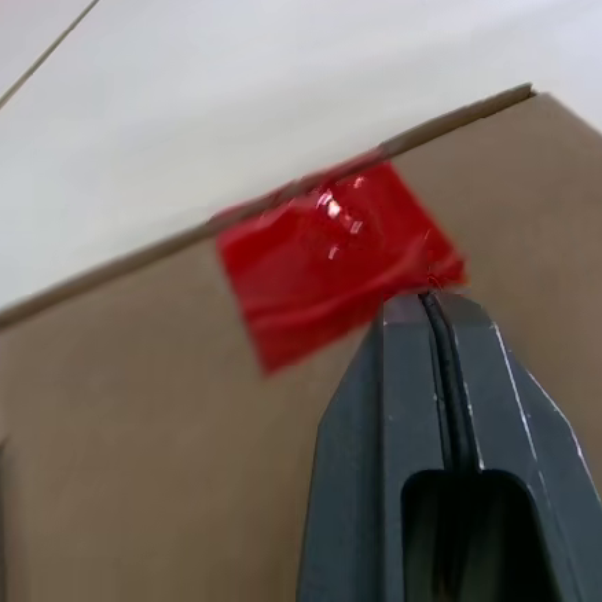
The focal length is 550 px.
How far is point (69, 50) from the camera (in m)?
0.297
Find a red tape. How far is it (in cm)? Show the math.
Pixel: (315, 264)
Endpoints: (239, 304), (428, 215)
Span in the image = √((428 - 239)² + (304 - 215)²) = 209 px
Real span ≈ 4.5 cm
Distance from the camera = focal length × real span / span in the image = 550 × 4.5 / 209 = 11.8 cm
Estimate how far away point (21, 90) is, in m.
0.277
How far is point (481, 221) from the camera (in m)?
0.120
